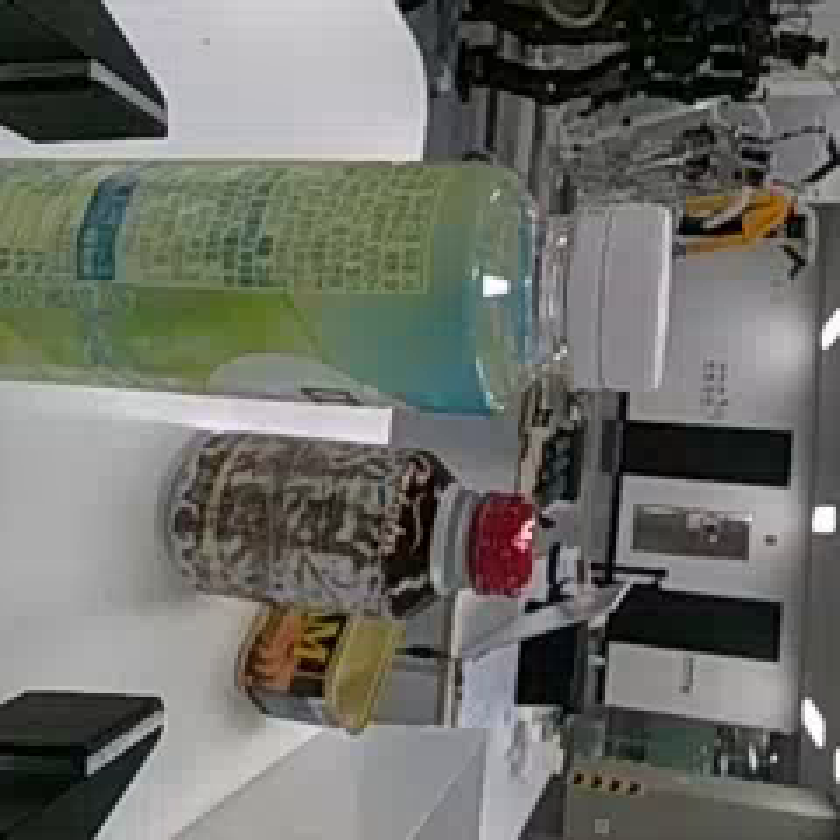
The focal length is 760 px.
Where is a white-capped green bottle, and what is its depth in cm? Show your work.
Pixel: (365, 285)
Opposite edges: (279, 397), (284, 162)
Size in the image = sqrt((284 - 279)^2 + (397 - 162)^2) = 235 px
Real size ≈ 5.0 cm
Depth = focal length * real size / size in the image = 760 * 5.0 / 235 = 16.2 cm
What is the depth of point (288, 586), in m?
0.269
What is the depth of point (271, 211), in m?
0.153
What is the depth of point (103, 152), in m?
0.246
